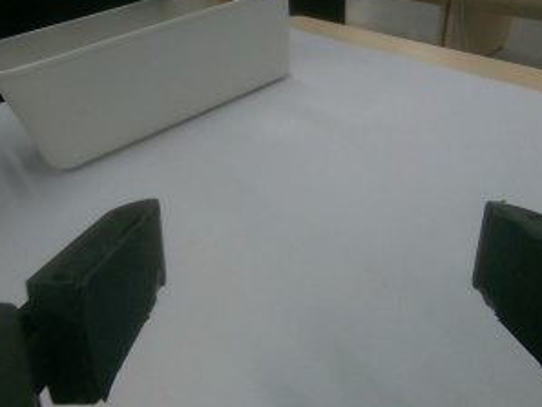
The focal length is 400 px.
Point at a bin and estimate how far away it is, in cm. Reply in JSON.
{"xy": [150, 75], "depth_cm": 34.3}
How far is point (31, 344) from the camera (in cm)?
6.2
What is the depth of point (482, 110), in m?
0.35
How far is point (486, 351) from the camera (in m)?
0.19
